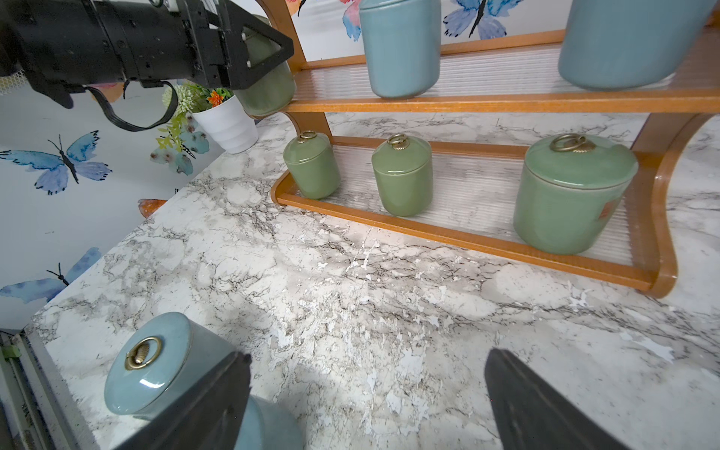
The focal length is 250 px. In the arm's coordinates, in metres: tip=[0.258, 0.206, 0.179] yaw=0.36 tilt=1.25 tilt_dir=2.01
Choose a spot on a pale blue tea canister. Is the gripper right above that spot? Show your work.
Pale blue tea canister: at (171, 352)
Going straight down, the gripper lands at: (415, 437)
Offset right in the picture ~ -0.196 m
Offset up in the picture ~ 0.047 m
Picture right, in the arm's axes = (cos(yaw), sin(yaw)) = (cos(0.36), sin(0.36)) = (0.936, 0.352)
Picture up, in the arm's axes = (-sin(yaw), cos(yaw)) = (-0.352, 0.936)
Move = offset right * picture right + offset up * picture up = -0.196 * (0.936, 0.352) + 0.047 * (-0.352, 0.936) = (-0.200, -0.025) m
Goal = tip + move = (0.258, 0.206) + (-0.200, -0.025) = (0.058, 0.181) m
Length of the move = sqrt((-0.200)**2 + (-0.025)**2) = 0.202 m
Lined up (within 0.02 m)? 0.202 >= 0.02, so no
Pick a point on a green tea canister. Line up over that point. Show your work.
Green tea canister: at (578, 171)
Going straight down, the gripper lands at: (415, 437)
Offset right in the picture ~ 0.163 m
Offset up in the picture ~ 0.145 m
Picture right, in the arm's axes = (cos(yaw), sin(yaw)) = (cos(0.36), sin(0.36)) = (0.936, 0.352)
Picture up, in the arm's axes = (-sin(yaw), cos(yaw)) = (-0.352, 0.936)
Move = offset right * picture right + offset up * picture up = 0.163 * (0.936, 0.352) + 0.145 * (-0.352, 0.936) = (0.102, 0.193) m
Goal = tip + move = (0.258, 0.206) + (0.102, 0.193) = (0.360, 0.399) m
Length of the move = sqrt(0.102**2 + 0.193**2) = 0.218 m
Lined up before moving (within 0.02 m)? 0.218 >= 0.02, so no
